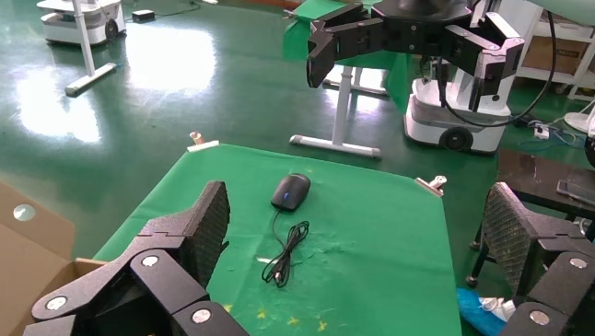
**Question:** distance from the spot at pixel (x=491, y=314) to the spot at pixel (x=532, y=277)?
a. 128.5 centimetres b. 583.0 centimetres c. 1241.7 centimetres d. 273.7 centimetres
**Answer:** a. 128.5 centimetres

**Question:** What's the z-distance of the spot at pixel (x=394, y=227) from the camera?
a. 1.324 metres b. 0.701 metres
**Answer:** b. 0.701 metres

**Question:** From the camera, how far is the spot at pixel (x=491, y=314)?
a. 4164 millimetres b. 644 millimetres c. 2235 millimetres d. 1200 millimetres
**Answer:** d. 1200 millimetres

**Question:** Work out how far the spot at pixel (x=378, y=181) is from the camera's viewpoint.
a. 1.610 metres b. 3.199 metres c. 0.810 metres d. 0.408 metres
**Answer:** c. 0.810 metres

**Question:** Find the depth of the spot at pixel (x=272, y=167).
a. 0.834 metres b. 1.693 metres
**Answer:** a. 0.834 metres

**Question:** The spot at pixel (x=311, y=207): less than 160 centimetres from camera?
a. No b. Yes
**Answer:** b. Yes

